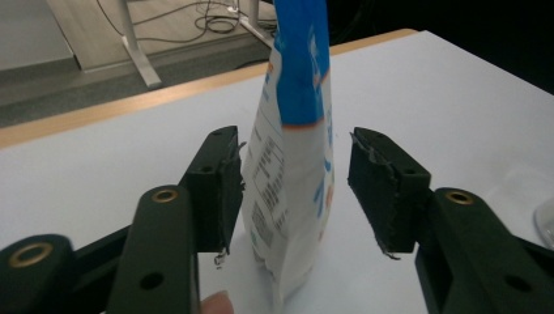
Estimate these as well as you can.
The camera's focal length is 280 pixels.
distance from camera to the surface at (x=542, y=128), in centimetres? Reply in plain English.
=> From the lens, the surface at (x=542, y=128) is about 35.8 centimetres away.
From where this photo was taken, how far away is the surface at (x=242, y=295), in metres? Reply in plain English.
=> The surface at (x=242, y=295) sits 0.187 metres from the camera.
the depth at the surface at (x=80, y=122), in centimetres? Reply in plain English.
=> Seen from the camera, the surface at (x=80, y=122) lies at a depth of 29.7 centimetres.
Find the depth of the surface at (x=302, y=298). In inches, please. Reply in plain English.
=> The surface at (x=302, y=298) appears at a camera distance of 7.5 inches.
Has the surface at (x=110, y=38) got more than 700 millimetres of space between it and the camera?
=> yes
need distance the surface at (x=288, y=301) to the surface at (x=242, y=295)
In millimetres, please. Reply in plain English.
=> From the surface at (x=288, y=301) to the surface at (x=242, y=295) it is 31 millimetres.
